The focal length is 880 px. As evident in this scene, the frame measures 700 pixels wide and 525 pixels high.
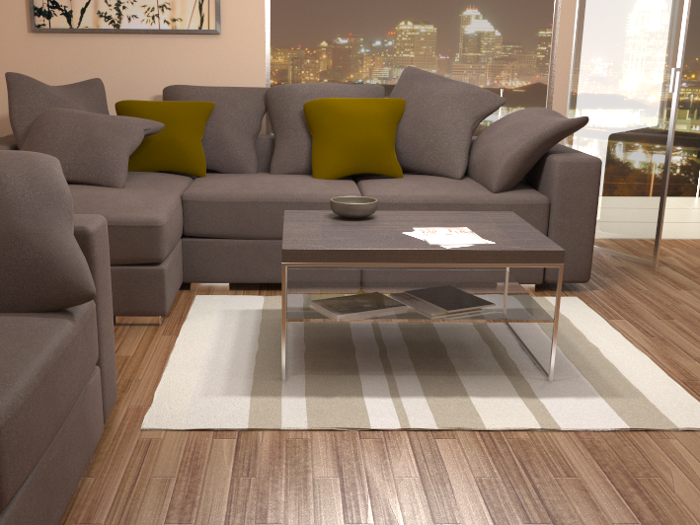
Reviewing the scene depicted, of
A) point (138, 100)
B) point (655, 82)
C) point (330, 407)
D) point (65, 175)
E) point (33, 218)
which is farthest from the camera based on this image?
point (138, 100)

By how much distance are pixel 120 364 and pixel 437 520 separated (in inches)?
68.6

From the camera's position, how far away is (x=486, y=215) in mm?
4188

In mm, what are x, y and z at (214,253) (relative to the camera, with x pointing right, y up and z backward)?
(-747, 51, -4813)

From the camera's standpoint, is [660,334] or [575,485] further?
[660,334]

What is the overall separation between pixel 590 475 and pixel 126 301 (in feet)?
7.73

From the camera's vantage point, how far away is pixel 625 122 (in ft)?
18.9

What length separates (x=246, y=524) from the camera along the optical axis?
8.06ft

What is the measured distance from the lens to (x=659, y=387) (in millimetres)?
3570

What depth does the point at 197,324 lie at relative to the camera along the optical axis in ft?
13.9

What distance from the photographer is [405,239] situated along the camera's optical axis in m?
3.62

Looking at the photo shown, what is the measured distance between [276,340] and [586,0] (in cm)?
344

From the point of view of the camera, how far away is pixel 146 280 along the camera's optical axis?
4.17 meters

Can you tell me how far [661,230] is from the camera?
5588 millimetres

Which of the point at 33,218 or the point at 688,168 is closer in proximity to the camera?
the point at 33,218

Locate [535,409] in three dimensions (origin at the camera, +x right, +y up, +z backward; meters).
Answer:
(0.70, -0.56, -3.32)

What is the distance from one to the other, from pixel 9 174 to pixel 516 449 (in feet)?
6.17

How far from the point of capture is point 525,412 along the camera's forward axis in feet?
10.8

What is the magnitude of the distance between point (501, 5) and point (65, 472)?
4.71 meters

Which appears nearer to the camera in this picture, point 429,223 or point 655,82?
point 429,223

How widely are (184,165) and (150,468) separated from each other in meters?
2.89

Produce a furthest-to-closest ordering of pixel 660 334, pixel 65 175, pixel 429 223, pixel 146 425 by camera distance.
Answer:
pixel 65 175, pixel 660 334, pixel 429 223, pixel 146 425

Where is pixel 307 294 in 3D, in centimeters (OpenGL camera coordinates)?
(-19, -14, -385)
